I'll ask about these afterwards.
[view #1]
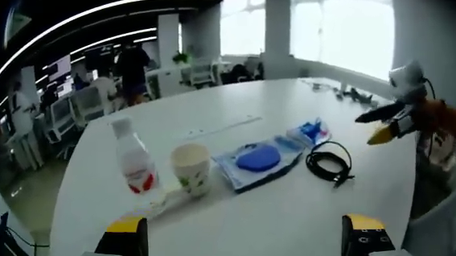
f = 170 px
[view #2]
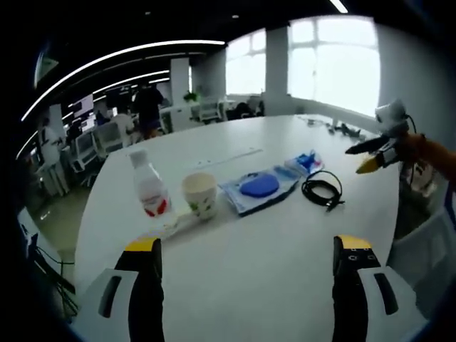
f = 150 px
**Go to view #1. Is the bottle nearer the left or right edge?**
left

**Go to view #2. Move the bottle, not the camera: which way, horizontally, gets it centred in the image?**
right

